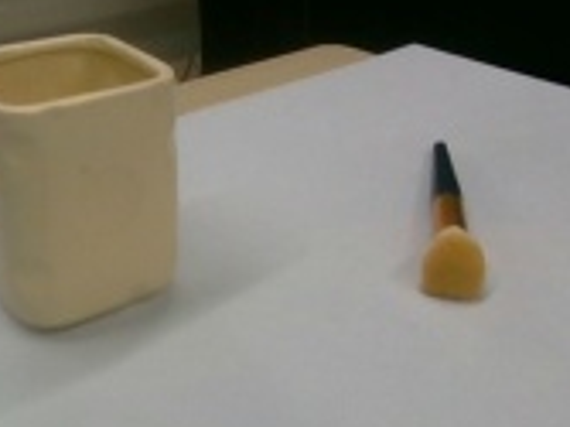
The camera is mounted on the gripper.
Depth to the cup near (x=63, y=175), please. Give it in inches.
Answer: about 11.1 inches
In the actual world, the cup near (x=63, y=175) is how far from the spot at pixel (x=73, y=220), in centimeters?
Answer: about 2.1 centimeters
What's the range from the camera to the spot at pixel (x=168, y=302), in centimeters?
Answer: about 34.8 centimeters
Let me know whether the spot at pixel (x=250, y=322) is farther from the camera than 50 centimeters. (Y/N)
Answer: N
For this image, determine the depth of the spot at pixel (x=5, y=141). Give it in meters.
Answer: about 0.268 meters
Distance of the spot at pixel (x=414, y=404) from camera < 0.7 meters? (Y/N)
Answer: Y
